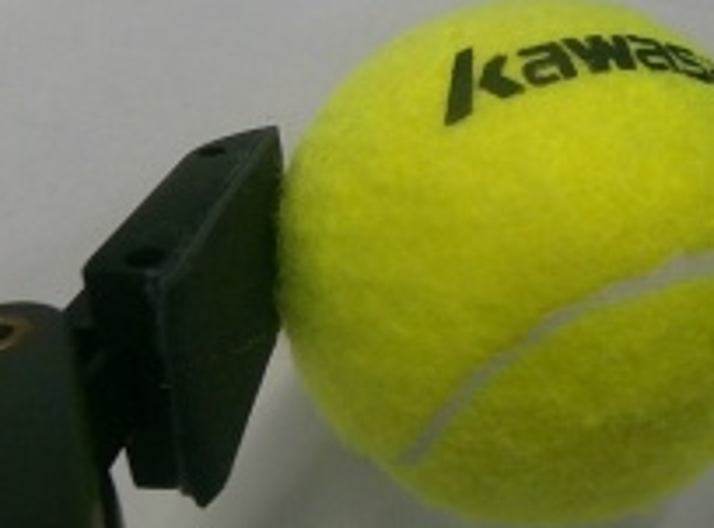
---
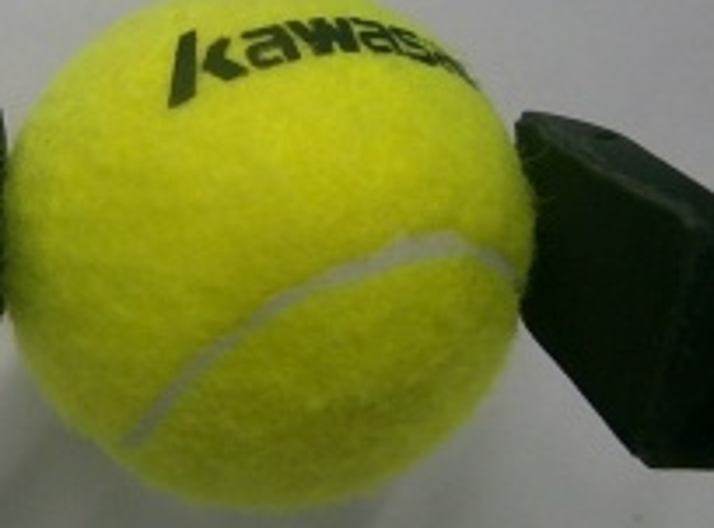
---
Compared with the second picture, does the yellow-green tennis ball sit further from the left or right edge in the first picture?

Left

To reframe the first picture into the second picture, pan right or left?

Right

